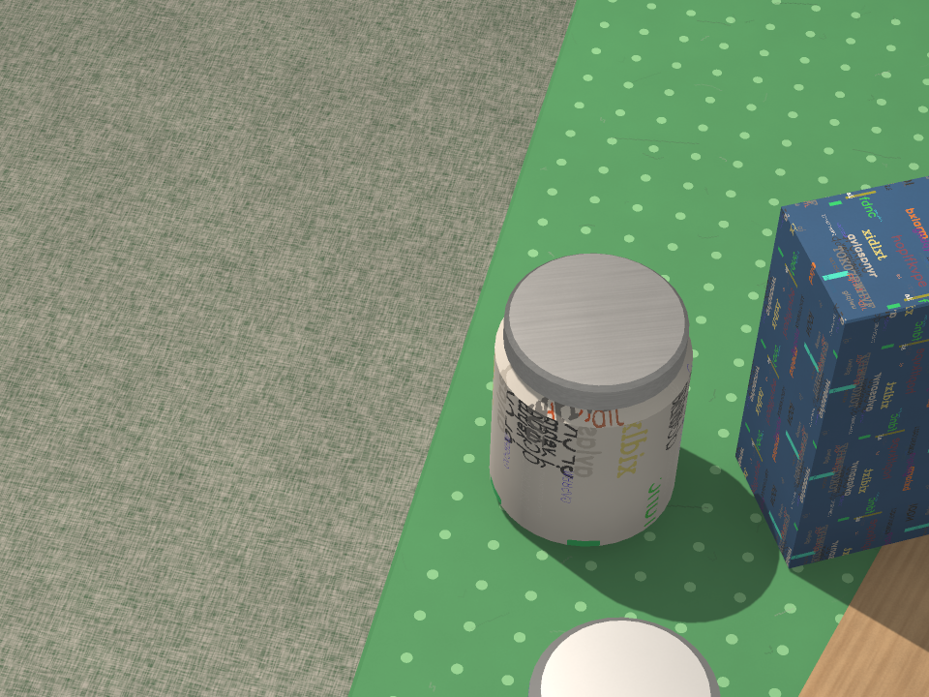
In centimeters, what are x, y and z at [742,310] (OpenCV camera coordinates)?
(13.0, -1.8, 101.7)

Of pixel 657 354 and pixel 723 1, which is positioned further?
pixel 723 1

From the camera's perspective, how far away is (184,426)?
2.07 meters

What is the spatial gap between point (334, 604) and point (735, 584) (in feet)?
3.48

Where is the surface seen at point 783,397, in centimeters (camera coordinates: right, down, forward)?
(13.0, 2.0, 88.1)

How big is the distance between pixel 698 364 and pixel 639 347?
140 mm

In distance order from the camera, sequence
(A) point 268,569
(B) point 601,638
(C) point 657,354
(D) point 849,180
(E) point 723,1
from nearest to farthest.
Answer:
(B) point 601,638 < (C) point 657,354 < (D) point 849,180 < (E) point 723,1 < (A) point 268,569

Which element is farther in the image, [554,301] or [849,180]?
[849,180]

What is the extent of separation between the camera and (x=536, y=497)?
0.90m

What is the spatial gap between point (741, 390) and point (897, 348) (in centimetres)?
16.9

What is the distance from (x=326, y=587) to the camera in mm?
1955

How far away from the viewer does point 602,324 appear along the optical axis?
86.7 centimetres

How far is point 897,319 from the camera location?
0.81 meters

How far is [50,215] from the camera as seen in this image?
225.0 cm

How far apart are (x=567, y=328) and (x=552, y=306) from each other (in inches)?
0.52

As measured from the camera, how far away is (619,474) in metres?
0.88

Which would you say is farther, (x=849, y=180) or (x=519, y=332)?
(x=849, y=180)

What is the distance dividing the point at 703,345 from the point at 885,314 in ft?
0.67

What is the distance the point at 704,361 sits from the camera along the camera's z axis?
99.6 cm

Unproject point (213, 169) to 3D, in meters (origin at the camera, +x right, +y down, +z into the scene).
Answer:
(-0.266, -0.189, 2.297)

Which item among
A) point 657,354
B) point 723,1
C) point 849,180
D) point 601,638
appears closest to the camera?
point 601,638

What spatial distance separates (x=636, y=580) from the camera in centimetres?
91.6

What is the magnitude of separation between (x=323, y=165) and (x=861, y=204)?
4.932 feet
